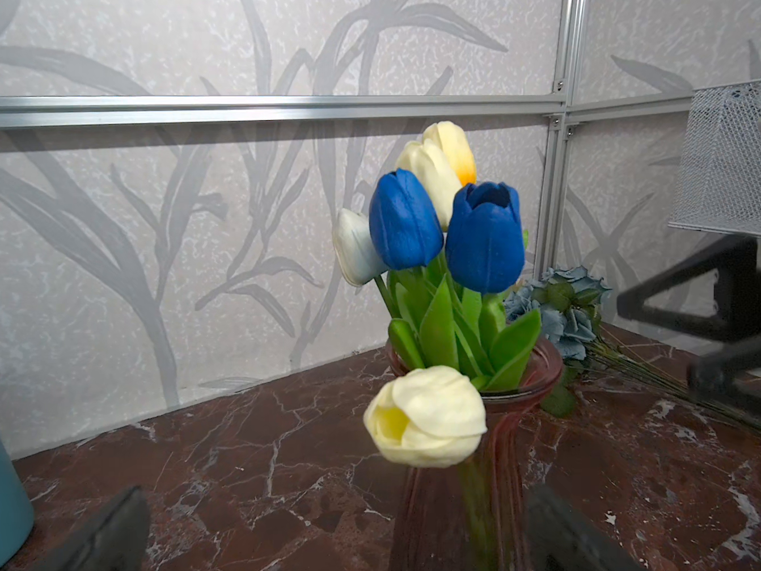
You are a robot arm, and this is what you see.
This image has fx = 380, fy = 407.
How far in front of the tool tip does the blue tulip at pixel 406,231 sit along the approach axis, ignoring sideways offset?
Estimated 0.097 m.
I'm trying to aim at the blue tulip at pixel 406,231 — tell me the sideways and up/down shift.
Just 0.032 m right and 0.033 m up.
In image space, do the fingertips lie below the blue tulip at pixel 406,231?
Yes.
